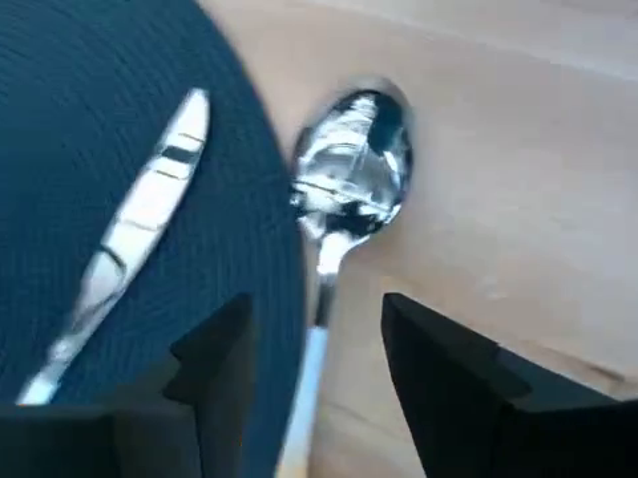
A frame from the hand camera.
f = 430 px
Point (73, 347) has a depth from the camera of 17 centimeters.
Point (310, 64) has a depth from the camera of 16 centimeters.
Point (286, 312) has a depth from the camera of 16 centimeters.
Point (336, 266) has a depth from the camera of 15 centimeters.
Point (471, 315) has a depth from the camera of 15 centimeters.
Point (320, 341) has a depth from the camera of 15 centimeters.
